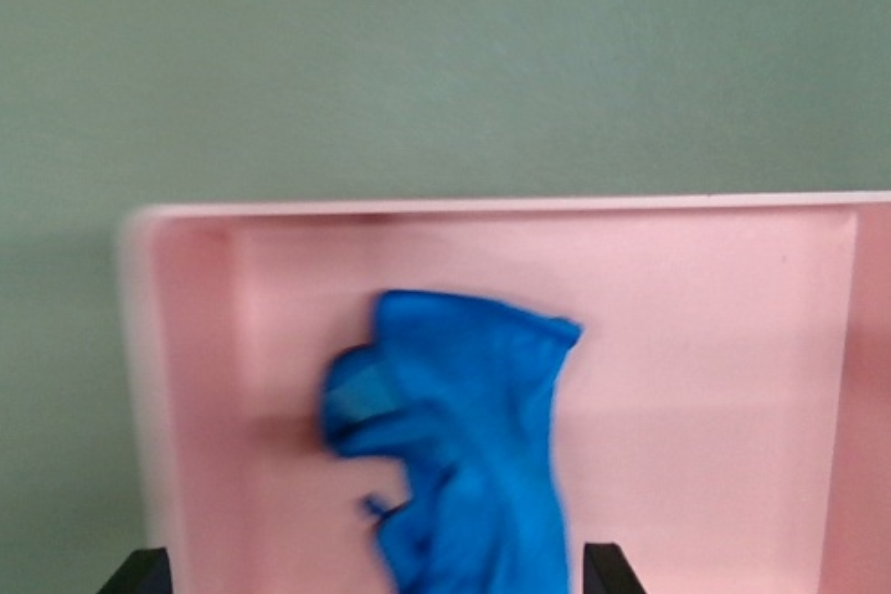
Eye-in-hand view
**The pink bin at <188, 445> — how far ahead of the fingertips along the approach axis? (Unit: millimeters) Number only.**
108

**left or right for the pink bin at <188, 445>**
left

